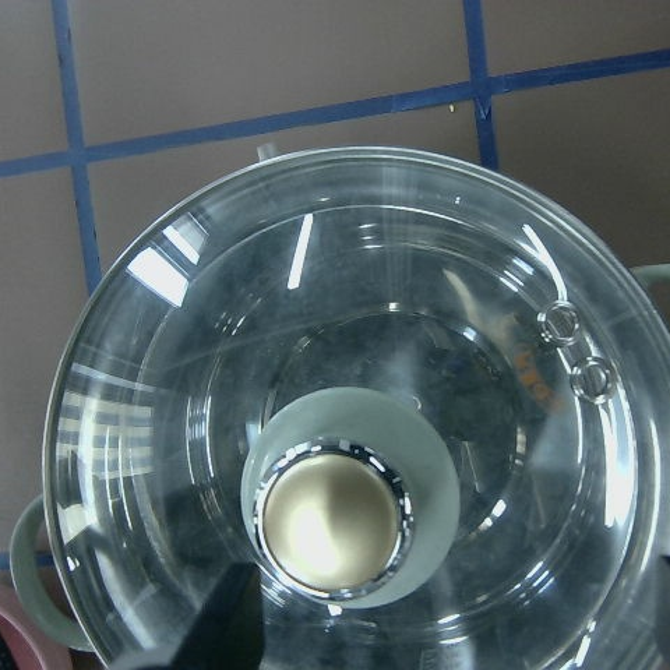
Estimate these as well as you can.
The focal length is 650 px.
**up or down, tool frame, gripper line to the pot at x=447, y=482, how far**
up 0.8 cm

**How far in the gripper's pointing direction does the pot at x=447, y=482 lie beyond the fingertips?**
4.6 cm

